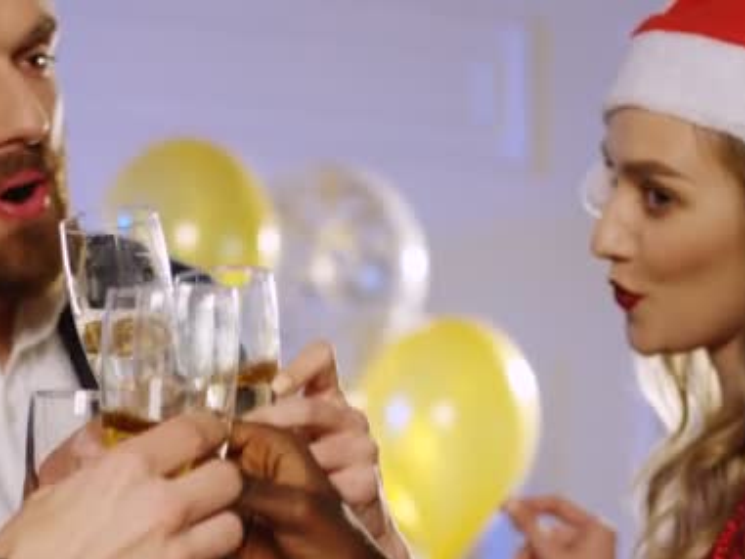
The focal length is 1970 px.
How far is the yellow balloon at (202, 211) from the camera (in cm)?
358.8
